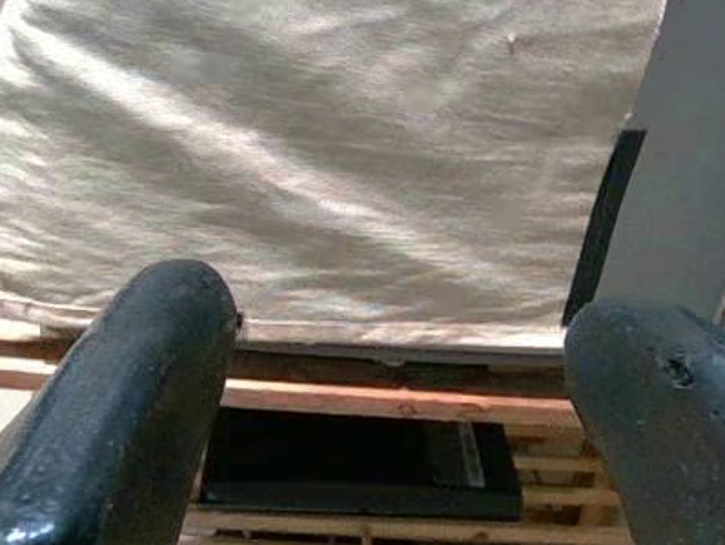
Which would the camera see as farther away: point (2, 48) or point (137, 454)? point (2, 48)
For the log: distance between point (245, 203) and point (509, 37)? Measure in centimeters. Number only. 14.4
camera to point (509, 37) distance pls
Measure in centimeters. Number only. 32.6
Could you estimate how far point (122, 119) is from the camera? Measure in centimeters. Number only. 33.7
closer to camera: point (467, 367) or point (245, 203)? point (245, 203)
How far back from the lens is point (219, 223)? Measure in centimeters. Number only. 36.0
How much distance lies between point (467, 367) and point (137, 454), point to point? Measure in centimeters. Number only. 38.1
